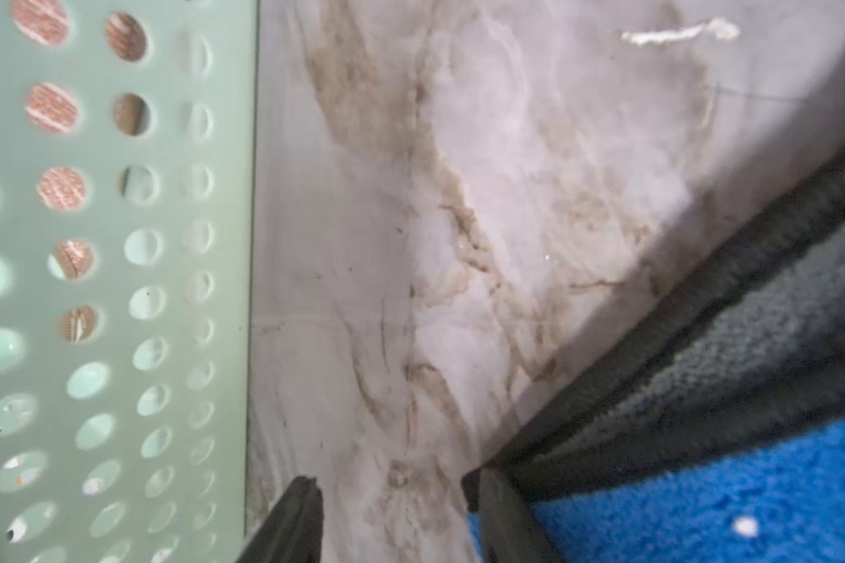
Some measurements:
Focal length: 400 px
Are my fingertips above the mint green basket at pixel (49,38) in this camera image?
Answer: No.
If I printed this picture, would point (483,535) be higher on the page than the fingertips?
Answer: No.
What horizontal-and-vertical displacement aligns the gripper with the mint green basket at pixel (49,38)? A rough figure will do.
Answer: 2 inches left and 4 inches up, roughly.
